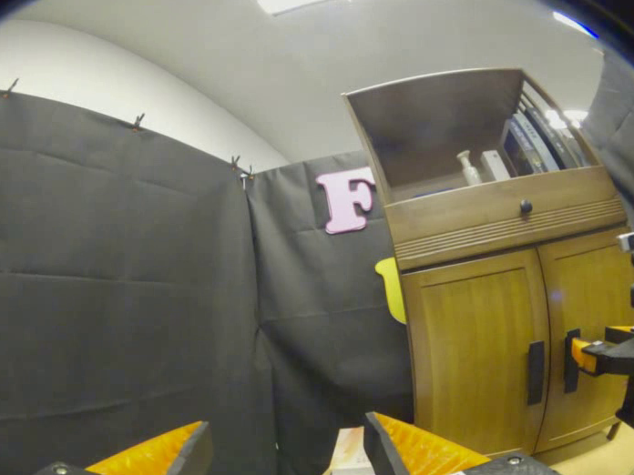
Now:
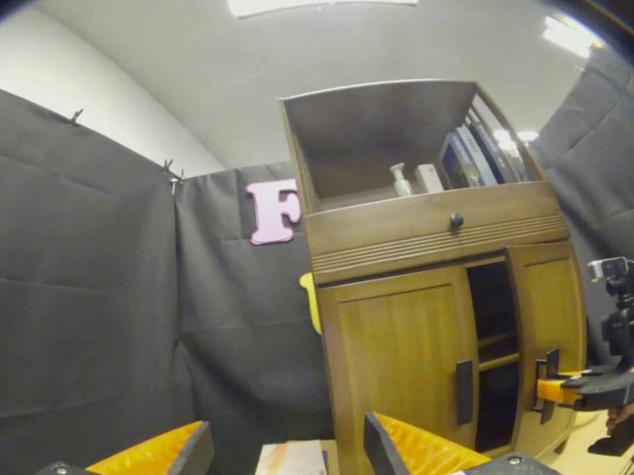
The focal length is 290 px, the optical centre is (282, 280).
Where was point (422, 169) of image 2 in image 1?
[486, 156]
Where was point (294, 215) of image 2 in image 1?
[366, 203]
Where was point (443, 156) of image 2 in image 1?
[504, 142]
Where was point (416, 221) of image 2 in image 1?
[488, 208]
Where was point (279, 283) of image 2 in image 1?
[354, 270]
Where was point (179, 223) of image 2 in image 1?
[254, 216]
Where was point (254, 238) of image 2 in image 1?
[328, 228]
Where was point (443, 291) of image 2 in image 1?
[516, 274]
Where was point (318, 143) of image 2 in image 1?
[385, 134]
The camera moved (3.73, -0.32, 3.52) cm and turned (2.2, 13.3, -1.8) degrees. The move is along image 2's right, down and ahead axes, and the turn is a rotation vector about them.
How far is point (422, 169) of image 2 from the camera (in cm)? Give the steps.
Same point in image 1: (486, 156)
Lens distortion: too large to triangulate
Depth ≈ 70.9 cm
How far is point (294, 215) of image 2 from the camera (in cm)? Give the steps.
Same point in image 1: (366, 203)
Lens distortion: too large to triangulate
Depth ≈ 108.1 cm
